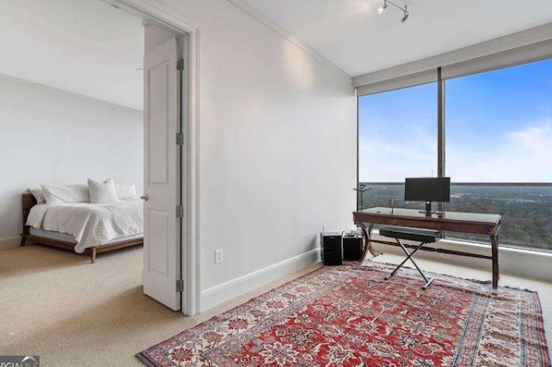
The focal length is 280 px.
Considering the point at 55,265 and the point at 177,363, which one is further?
the point at 55,265

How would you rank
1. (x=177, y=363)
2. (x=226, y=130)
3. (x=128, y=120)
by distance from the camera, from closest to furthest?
(x=177, y=363) → (x=226, y=130) → (x=128, y=120)

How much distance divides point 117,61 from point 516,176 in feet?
17.9

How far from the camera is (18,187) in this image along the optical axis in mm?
4772

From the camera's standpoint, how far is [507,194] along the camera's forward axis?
356cm

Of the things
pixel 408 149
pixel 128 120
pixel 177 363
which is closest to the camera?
pixel 177 363

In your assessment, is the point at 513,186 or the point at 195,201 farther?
the point at 513,186

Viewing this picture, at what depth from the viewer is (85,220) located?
12.7 feet

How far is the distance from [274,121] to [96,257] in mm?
3162

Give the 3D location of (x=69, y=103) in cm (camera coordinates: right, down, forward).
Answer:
(-393, -152, 539)

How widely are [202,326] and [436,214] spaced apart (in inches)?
105

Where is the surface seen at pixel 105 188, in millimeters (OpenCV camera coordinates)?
(-3180, 82, 5309)

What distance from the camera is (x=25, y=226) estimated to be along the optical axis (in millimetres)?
4690

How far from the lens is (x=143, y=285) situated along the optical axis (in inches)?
106

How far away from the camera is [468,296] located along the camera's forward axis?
8.59 ft

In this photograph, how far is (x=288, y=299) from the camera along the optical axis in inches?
101

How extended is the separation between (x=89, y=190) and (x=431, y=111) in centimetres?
597

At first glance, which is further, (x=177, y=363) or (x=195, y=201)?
(x=195, y=201)

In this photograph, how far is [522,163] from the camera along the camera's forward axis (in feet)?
11.3

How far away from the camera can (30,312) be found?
2.32 meters

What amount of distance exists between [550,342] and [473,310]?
501mm

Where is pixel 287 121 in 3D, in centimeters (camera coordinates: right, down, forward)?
(13, -72, 326)

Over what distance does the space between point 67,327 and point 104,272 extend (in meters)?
1.39
